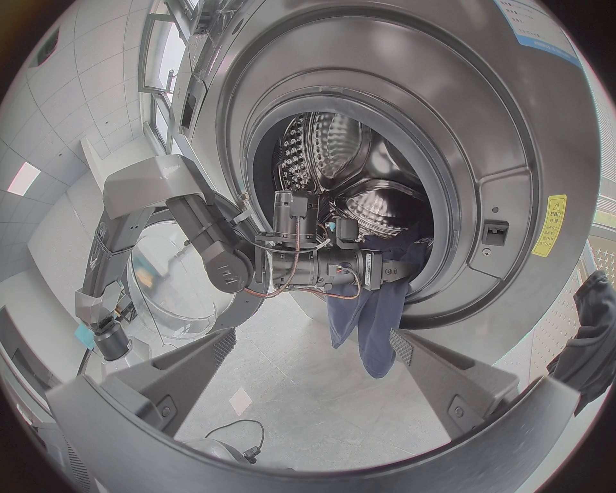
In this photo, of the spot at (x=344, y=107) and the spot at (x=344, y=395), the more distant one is the spot at (x=344, y=395).
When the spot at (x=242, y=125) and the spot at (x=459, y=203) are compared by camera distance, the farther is the spot at (x=242, y=125).
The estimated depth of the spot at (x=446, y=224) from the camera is 12 centimetres.
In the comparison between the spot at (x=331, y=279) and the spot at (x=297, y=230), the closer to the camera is the spot at (x=297, y=230).
